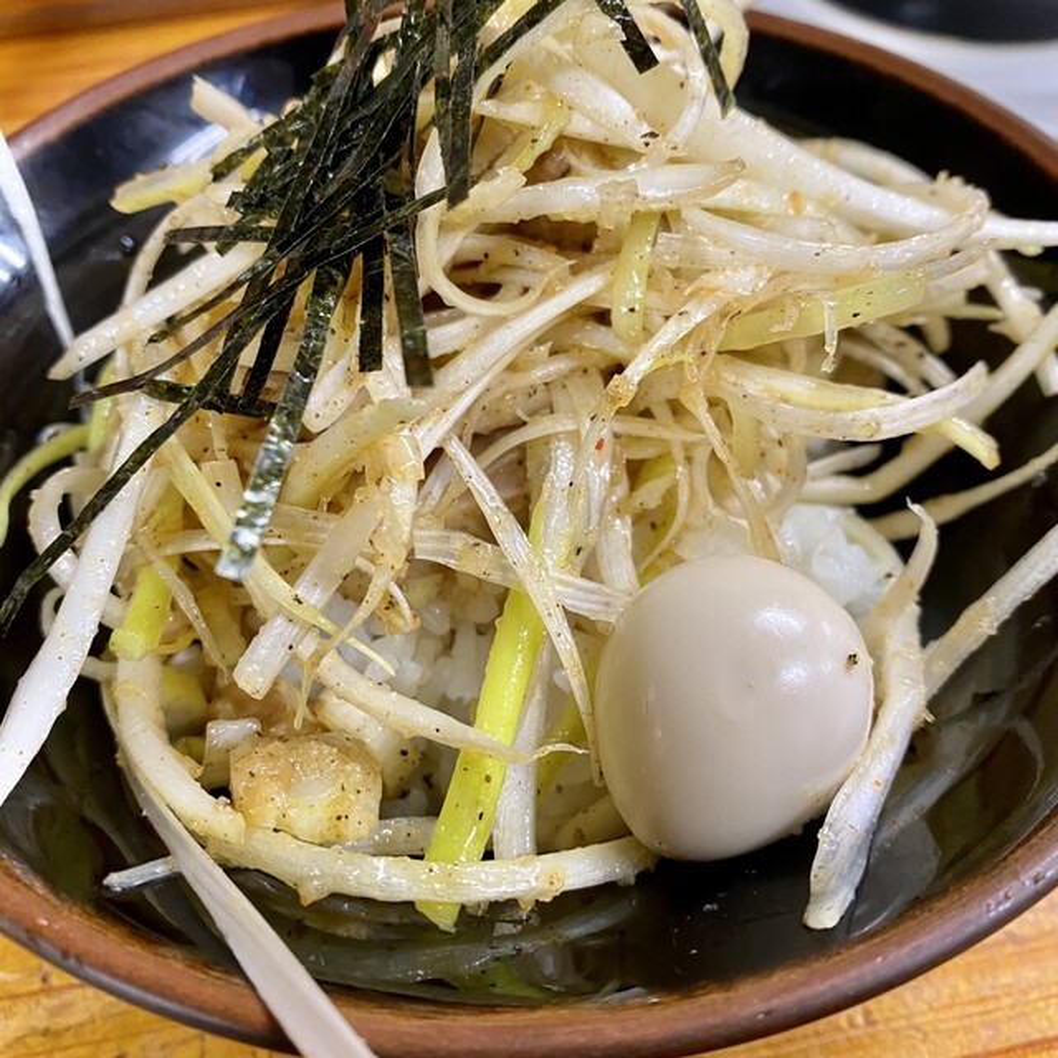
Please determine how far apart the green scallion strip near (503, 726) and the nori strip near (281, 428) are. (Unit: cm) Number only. 3.8
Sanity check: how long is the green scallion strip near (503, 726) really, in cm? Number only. 4.4
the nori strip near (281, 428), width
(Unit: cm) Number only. 0.3
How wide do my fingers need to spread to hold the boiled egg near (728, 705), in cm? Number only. 2.7
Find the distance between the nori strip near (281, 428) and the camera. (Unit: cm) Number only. 16.7
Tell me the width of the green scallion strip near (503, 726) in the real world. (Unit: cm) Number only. 0.5
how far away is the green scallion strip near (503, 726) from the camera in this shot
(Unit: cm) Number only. 17.6
